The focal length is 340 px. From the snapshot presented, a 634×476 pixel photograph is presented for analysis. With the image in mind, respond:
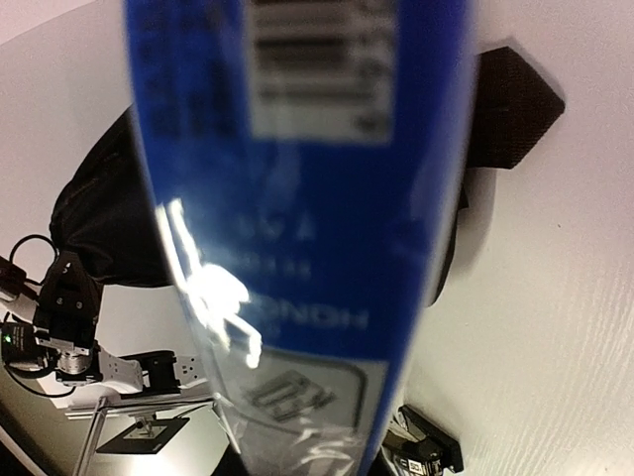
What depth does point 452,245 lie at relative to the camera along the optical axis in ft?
0.682

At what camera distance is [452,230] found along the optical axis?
0.202 metres

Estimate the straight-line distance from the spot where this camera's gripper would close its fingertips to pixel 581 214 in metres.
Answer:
0.118

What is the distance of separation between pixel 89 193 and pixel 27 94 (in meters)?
0.633

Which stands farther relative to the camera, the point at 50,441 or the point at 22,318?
the point at 50,441

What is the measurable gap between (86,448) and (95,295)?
74.6 cm

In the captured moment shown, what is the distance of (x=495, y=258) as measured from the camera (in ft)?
0.538

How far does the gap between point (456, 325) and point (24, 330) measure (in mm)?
448

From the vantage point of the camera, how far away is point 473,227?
0.181m

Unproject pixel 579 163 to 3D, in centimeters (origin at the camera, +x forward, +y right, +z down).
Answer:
(9.7, 10.0, -2.8)

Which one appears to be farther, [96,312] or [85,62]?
[85,62]

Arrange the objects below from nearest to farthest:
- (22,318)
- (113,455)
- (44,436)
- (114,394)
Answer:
(22,318)
(113,455)
(114,394)
(44,436)

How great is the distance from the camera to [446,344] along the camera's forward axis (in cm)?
24.3

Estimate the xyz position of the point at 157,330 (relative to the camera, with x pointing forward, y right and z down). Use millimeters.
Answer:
(800, -394, 237)

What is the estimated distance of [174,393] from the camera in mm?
593

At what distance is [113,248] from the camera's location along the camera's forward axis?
0.264m

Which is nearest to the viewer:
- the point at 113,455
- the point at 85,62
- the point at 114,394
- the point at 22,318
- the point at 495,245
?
the point at 495,245

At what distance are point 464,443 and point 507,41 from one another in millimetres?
281

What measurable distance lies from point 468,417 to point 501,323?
0.104 m

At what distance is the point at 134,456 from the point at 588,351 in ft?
3.351

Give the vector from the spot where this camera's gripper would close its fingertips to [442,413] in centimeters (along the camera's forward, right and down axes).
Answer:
(17.3, 11.8, 10.7)

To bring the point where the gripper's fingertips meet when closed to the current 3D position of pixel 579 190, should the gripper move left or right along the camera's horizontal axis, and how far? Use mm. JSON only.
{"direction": "right", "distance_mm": 99}

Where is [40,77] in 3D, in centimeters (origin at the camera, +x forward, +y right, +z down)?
(54.7, -61.3, -36.5)

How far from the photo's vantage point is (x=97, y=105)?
0.606m

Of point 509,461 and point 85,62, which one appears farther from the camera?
point 85,62

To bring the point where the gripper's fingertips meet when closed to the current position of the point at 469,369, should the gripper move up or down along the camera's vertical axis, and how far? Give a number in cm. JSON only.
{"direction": "down", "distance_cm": 4.1}

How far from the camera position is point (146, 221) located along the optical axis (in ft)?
0.844
